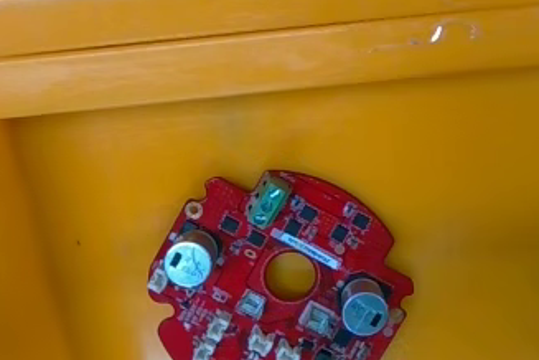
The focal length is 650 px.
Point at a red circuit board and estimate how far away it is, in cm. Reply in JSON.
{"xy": [236, 336], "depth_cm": 23.8}
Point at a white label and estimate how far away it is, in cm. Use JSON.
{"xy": [281, 236], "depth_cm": 23.5}
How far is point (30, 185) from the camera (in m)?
0.233
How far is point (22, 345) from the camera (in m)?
0.225
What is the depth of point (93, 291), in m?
0.247
